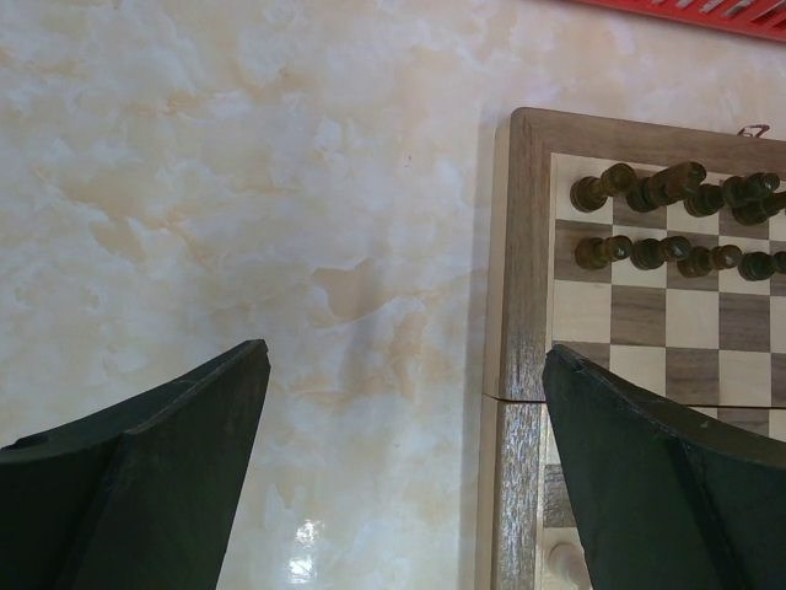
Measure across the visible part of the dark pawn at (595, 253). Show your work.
Actual span ≈ 2.7 cm
Edge pixels: (575, 255), (631, 250)
Span in the image = √((631 - 575)² + (255 - 250)²) = 56 px
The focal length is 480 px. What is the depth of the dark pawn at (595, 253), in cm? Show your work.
Depth = focal length × actual span / span in the image = 480 × 2.7 / 56 = 23.1 cm
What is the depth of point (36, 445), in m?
0.070
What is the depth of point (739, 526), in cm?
6.1
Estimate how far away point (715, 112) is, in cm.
28.1
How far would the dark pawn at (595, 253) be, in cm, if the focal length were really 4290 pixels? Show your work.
Depth = focal length × actual span / span in the image = 4290 × 2.7 / 56 = 206.8 cm
